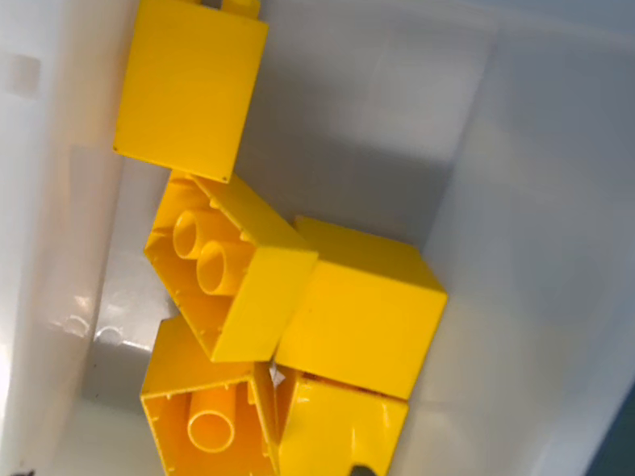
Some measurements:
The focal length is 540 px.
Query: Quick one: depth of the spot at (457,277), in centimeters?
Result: 16.3 centimeters
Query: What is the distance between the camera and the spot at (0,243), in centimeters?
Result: 9.3 centimeters
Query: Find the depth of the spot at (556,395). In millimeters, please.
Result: 120 millimeters
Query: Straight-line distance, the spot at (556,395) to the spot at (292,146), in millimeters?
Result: 89 millimeters
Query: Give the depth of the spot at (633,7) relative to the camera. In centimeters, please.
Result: 9.4 centimeters
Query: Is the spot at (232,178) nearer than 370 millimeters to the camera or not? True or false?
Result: true
